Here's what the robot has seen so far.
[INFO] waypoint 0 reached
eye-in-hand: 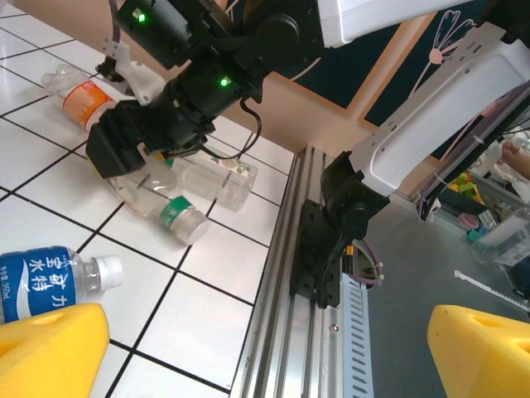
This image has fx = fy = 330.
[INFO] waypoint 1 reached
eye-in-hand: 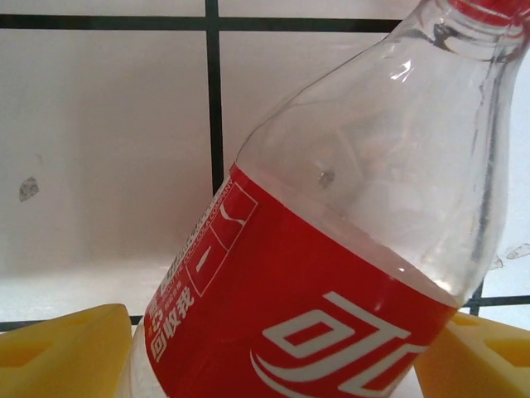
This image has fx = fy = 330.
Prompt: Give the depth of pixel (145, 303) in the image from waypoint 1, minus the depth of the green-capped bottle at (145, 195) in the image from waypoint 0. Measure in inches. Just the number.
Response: -12.5

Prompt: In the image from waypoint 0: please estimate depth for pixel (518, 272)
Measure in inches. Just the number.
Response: 27.4

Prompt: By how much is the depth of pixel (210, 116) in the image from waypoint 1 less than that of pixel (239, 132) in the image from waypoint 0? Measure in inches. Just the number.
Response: 22.1

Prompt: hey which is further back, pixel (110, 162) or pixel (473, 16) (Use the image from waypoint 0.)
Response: pixel (473, 16)

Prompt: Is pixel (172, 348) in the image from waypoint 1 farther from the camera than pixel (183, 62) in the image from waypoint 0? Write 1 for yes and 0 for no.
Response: 0

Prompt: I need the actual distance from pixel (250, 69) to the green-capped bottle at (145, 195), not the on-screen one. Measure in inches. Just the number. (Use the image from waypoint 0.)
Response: 9.2

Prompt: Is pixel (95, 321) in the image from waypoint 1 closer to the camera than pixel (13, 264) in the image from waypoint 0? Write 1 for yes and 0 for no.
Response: 1

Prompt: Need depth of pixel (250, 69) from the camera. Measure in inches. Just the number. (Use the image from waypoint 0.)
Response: 11.4

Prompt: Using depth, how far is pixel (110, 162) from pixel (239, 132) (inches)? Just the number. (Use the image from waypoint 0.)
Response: 14.1

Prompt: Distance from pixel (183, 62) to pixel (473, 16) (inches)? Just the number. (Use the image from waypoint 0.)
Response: 21.8

